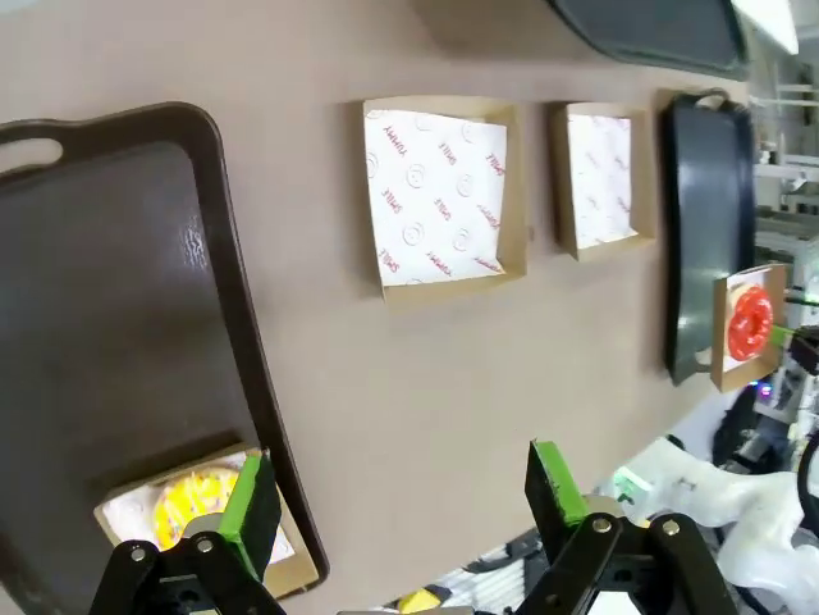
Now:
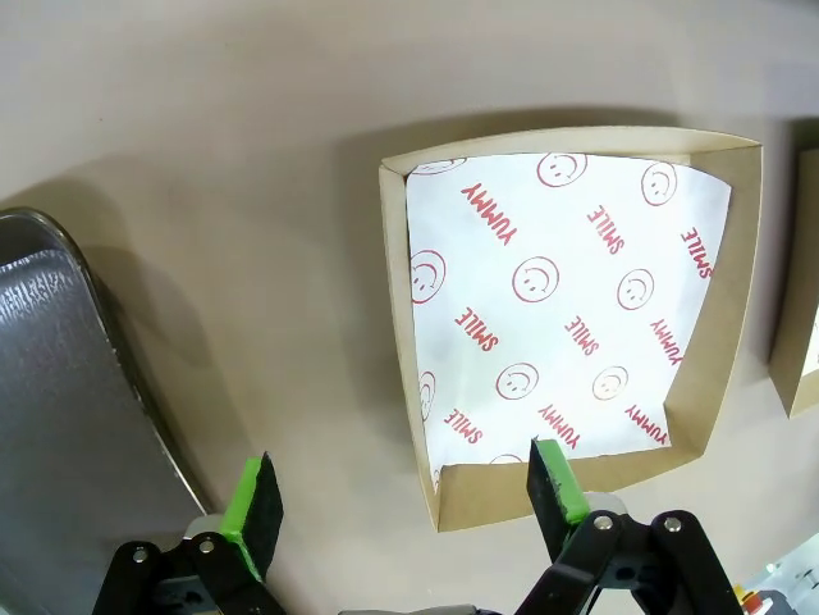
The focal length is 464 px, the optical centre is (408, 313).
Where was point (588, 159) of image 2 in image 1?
[437, 117]
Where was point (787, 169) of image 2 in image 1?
[543, 127]
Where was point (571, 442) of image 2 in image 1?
[447, 278]
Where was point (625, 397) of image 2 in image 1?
[471, 249]
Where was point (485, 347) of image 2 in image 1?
[396, 211]
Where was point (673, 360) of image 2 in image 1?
[494, 227]
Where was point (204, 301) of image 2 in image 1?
[256, 178]
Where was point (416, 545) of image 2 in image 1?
[364, 366]
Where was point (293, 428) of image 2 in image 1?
[295, 262]
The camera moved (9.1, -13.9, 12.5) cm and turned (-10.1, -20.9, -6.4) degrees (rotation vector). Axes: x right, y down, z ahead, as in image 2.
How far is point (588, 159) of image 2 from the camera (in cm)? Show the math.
Same point in image 1: (437, 117)
Lens distortion: too large to triangulate
Estimated depth: about 14.6 cm
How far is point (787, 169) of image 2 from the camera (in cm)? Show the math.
Same point in image 1: (543, 127)
Lens distortion: too large to triangulate
Estimated depth: about 15.5 cm
